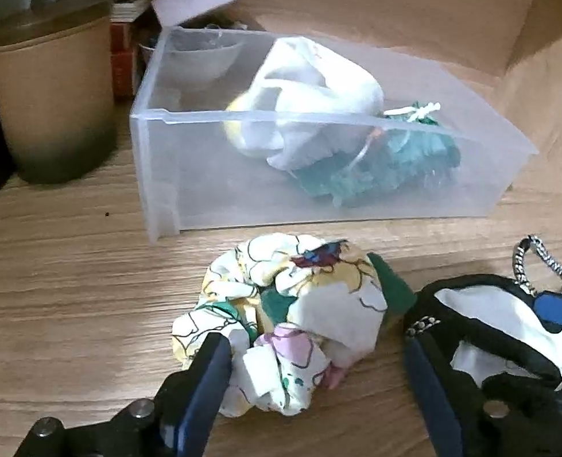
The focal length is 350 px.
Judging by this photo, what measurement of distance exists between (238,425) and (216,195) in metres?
0.108

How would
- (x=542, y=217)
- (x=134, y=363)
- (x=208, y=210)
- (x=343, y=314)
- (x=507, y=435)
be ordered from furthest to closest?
(x=542, y=217), (x=208, y=210), (x=134, y=363), (x=343, y=314), (x=507, y=435)

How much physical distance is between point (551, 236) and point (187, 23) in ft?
1.239

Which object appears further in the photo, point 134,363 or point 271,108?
point 271,108

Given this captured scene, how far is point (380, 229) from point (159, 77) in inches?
6.33

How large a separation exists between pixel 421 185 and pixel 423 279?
58 millimetres

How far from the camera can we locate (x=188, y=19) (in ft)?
0.870

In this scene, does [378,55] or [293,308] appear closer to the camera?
[293,308]

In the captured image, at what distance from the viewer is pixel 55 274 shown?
0.157 metres

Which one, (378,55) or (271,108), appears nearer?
(271,108)

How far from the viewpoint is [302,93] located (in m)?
0.157

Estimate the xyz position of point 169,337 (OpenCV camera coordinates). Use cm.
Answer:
(-5.0, 4.7, 14.5)

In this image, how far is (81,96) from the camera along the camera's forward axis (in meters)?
0.176

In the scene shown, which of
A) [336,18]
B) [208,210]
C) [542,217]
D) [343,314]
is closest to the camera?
[343,314]

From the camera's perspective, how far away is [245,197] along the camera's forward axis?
180 millimetres

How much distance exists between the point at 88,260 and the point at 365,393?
0.497ft

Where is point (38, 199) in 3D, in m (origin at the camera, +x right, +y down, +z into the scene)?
(-0.161, -0.022, 0.192)

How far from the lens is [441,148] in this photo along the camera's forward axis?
0.181 metres

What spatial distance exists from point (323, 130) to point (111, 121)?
157mm

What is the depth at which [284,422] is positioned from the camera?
124mm

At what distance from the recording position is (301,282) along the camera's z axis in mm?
118

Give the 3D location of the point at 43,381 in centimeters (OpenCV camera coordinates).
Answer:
(-10.6, 6.3, 11.7)

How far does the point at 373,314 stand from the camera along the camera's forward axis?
111 millimetres
